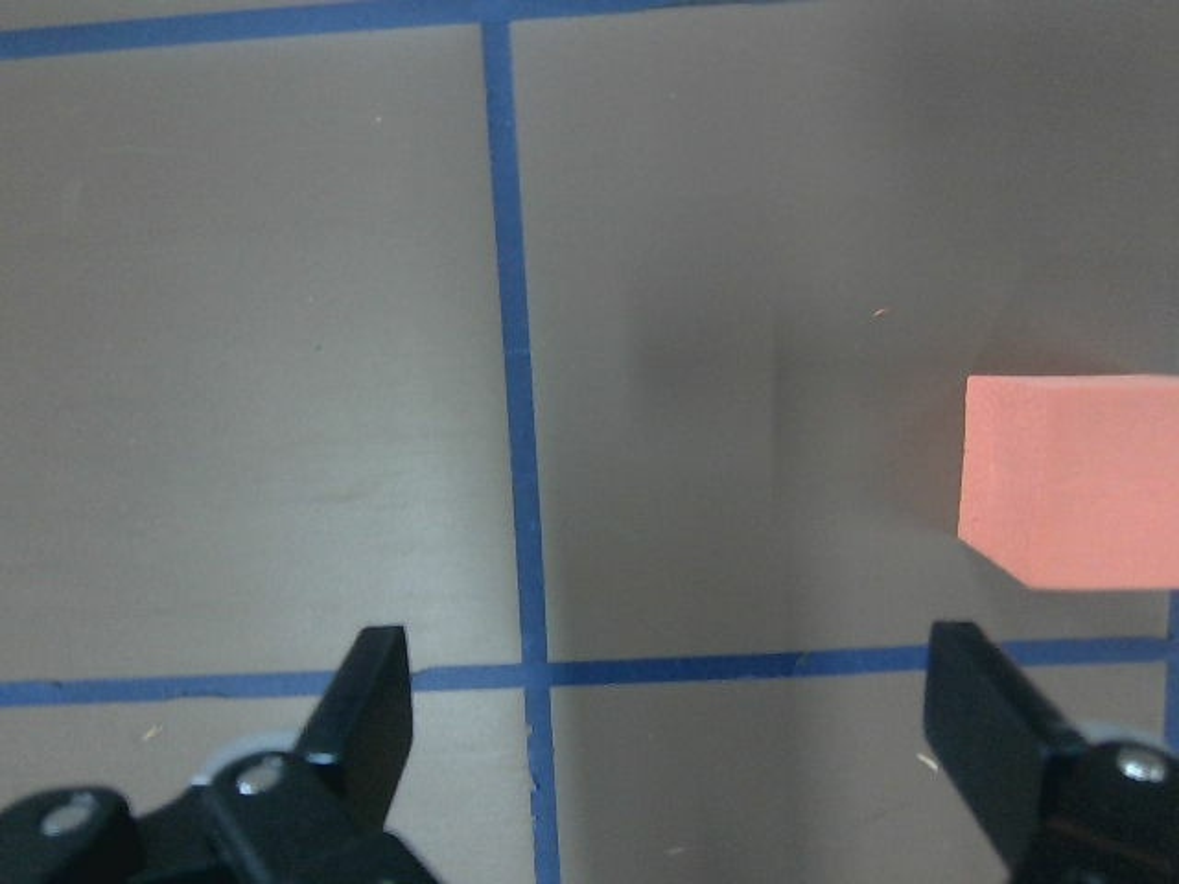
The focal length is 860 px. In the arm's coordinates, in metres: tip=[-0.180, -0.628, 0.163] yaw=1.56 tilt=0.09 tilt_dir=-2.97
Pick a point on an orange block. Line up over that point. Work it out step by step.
Orange block: pixel (1071, 465)
Spot straight below the gripper: (653, 491)
Offset right in the image ~ 0.123 m
Offset up in the image ~ 0.016 m
Image right, in the arm's axes = (cos(yaw), sin(yaw)) = (cos(1.56), sin(1.56)) = (0.011, 1.000)
Image up, in the arm's axes = (-sin(yaw), cos(yaw)) = (-1.000, 0.011)
Move = offset right * image right + offset up * image up = 0.123 * (0.011, 1.000) + 0.016 * (-1.000, 0.011) = (-0.015, 0.123) m
New position = tip + move = (-0.180, -0.628) + (-0.015, 0.123) = (-0.195, -0.505) m
Length of the move = sqrt((-0.015)**2 + 0.123**2) = 0.124 m
Lined up already (within 0.02 m)? 0.124 >= 0.02, so no
